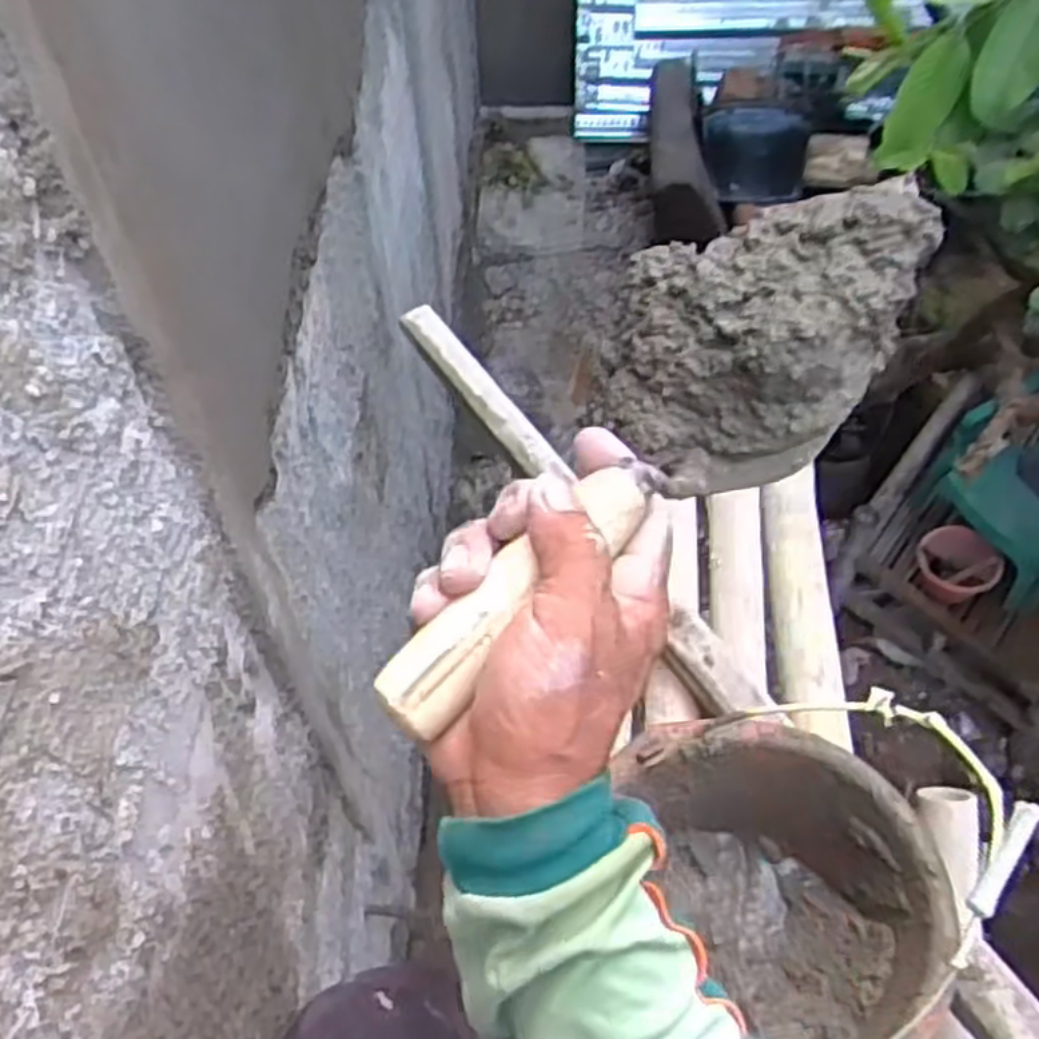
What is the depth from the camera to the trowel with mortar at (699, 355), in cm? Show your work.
Opposite edges: (401, 315), (901, 315)
Actual size parallel to the image plane ≈ 20.3 cm
Apparent size = 901 − 401 = 500 px
Focal length ≈ 980 px
Depth = focal length × actual size ÷ apparent size = 980 × 20.3 ÷ 500 = 39.8 cm
